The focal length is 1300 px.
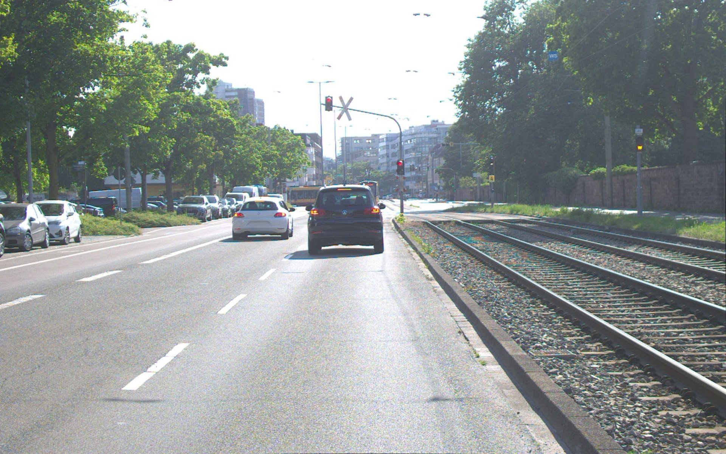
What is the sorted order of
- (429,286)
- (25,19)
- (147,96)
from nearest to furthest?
(429,286) → (25,19) → (147,96)

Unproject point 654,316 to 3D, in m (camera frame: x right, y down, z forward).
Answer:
(3.32, 1.05, 14.64)

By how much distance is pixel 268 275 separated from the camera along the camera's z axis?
70.7 feet

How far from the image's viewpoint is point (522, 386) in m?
9.86

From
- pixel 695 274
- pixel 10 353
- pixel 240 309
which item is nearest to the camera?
pixel 10 353

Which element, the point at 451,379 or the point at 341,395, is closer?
the point at 341,395

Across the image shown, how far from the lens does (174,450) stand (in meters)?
7.44

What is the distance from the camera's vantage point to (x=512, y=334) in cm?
1201

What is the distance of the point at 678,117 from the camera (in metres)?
60.3

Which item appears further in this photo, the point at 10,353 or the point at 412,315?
the point at 412,315

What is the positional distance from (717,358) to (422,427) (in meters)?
4.08

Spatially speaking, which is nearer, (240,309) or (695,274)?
(240,309)

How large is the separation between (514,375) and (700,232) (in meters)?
22.4

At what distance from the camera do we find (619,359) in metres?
11.3

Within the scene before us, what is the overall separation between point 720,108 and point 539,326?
48.7 m

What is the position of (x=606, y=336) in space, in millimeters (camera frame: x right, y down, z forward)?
(2411, 1114, 12695)

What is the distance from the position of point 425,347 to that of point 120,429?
4532 mm

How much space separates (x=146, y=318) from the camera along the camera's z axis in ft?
48.5

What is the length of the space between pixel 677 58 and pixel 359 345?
46440 millimetres

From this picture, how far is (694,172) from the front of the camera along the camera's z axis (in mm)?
57255

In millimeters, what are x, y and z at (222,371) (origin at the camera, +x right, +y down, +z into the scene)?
(-1126, 1202, 10544)

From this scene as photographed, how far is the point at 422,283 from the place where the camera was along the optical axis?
19611mm

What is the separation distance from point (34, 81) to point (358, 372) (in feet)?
148
